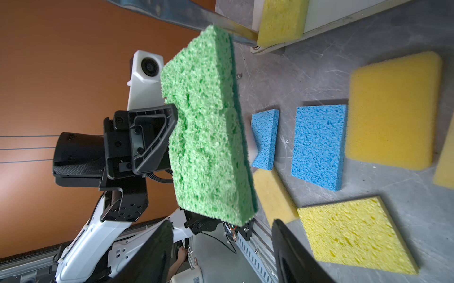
Q: After the wrist spins the camera half a turn around its viewing axis, where would the bright yellow sponge at (284, 13) be relative to the green sponge at (213, 185): right or left?
A: left
Q: Suppose the picture is mirrored left-to-right. Is the green sponge at (213, 185) then to the right or left of the bright yellow sponge at (284, 13)?
A: right
